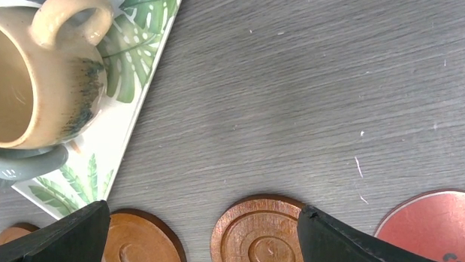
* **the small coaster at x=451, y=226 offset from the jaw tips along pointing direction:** 3.3 centimetres
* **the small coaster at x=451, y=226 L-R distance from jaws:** 17.5 centimetres right
